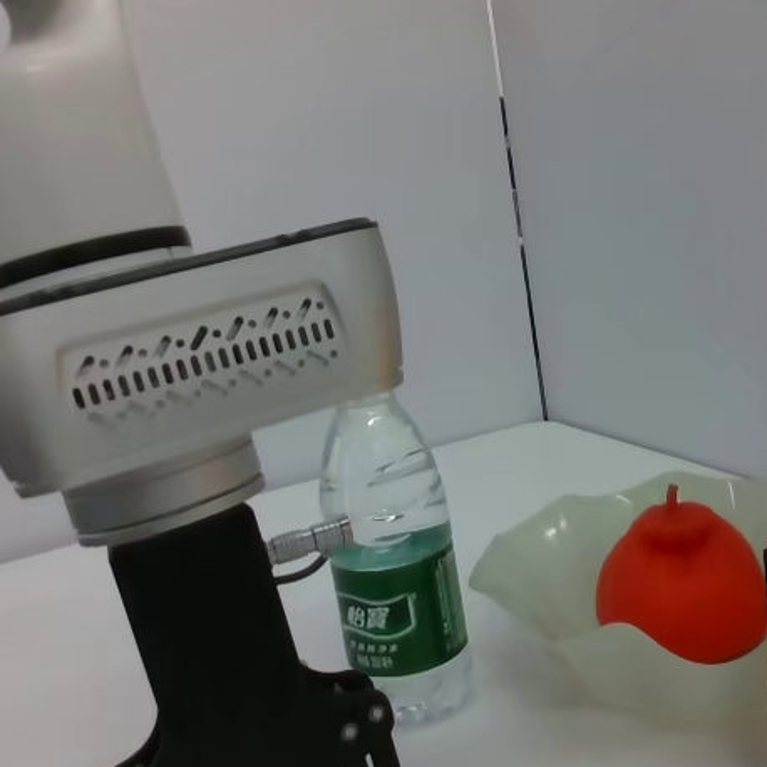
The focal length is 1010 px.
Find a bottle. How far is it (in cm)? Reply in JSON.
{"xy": [394, 578], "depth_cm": 46.2}
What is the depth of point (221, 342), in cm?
25.2
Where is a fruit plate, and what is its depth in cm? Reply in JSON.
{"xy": [540, 568], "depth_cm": 55.6}
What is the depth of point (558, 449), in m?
0.911
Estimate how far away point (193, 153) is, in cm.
84.9
